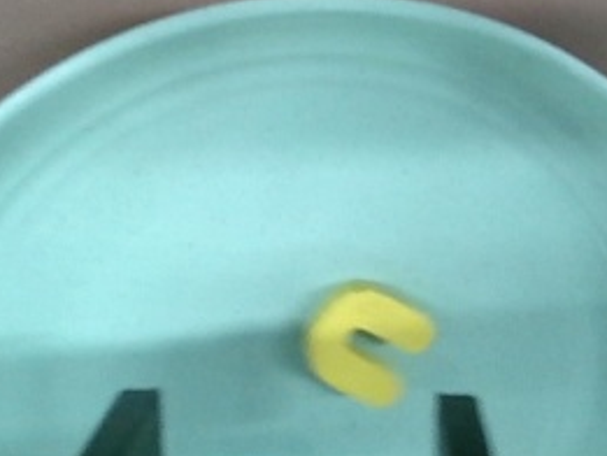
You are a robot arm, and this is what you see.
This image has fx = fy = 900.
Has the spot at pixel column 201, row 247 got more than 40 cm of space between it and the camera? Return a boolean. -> false
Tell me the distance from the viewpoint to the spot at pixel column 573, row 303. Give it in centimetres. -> 20.8
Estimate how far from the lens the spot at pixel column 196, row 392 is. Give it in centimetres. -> 21.0
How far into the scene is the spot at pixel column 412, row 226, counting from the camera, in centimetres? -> 20.1
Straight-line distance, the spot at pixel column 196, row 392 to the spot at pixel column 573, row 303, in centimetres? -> 8.8
